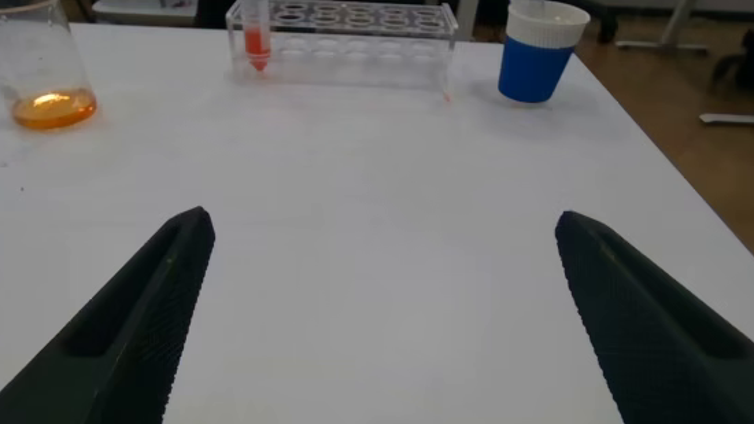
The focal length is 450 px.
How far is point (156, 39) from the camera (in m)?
0.595
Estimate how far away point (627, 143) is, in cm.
43.8
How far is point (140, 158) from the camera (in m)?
0.391
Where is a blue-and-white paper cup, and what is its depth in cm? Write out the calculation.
Pixel: (544, 33)
Edge pixels: (505, 47), (568, 55)
Apparent span = √((568 - 505)² + (55 - 47)²) = 64 px
True span ≈ 6.3 cm
Distance from the camera = focal length · true span / apparent span = 450 · 6.3 / 64 = 44.3 cm
